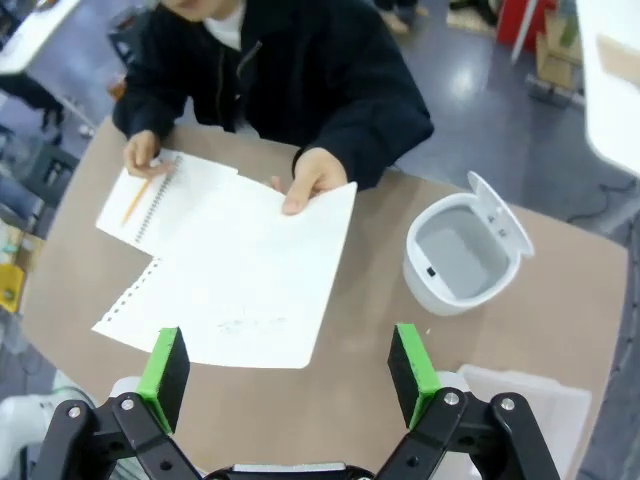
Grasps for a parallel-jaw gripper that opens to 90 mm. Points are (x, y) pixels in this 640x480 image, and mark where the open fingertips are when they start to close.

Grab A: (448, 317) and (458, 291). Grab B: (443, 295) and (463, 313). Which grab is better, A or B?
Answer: A

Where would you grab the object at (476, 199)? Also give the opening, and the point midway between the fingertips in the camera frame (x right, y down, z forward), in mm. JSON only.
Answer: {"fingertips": [[416, 298], [435, 258]], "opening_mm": 57, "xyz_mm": [131, 36, 440]}

